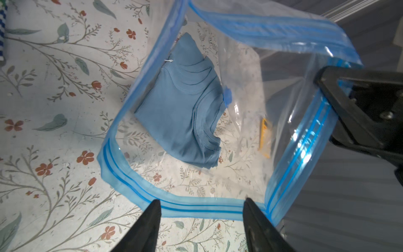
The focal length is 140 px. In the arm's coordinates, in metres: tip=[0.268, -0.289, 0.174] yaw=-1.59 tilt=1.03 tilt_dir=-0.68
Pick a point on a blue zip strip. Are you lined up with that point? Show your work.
Blue zip strip: at (196, 206)
Going straight down, the gripper lands at: (121, 186)
Gap right in the picture ~ 0.151 m
Gap up in the picture ~ -0.047 m
Picture right, in the arm's axes = (cos(yaw), sin(yaw)) = (cos(-1.59), sin(-1.59)) = (-0.019, -1.000)
Picture up, in the arm's axes = (-sin(yaw), cos(yaw)) = (1.000, -0.019)
Move = gap right * picture right + gap up * picture up = 0.151 * (-0.019, -1.000) + (-0.047) * (1.000, -0.019) = (-0.050, -0.150) m
Target = tip + move = (0.268, -0.289) + (-0.050, -0.150) = (0.218, -0.439) m
Length of the move = sqrt((-0.050)**2 + (-0.150)**2) = 0.158 m
Lined up (within 0.02 m)? 0.158 >= 0.02, so no
